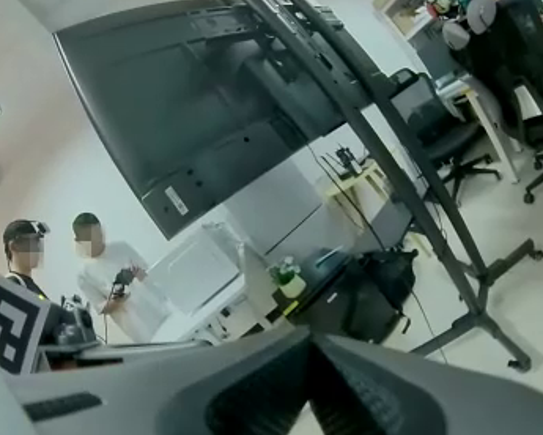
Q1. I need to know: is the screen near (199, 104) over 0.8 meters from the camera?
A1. no

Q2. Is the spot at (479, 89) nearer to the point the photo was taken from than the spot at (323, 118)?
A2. no

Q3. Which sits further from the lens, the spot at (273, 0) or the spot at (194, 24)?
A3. the spot at (273, 0)

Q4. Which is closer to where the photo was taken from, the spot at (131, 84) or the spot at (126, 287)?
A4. the spot at (131, 84)

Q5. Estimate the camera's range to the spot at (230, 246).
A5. approximately 1.168 meters

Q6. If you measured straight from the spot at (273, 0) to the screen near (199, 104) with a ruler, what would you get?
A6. approximately 0.488 meters

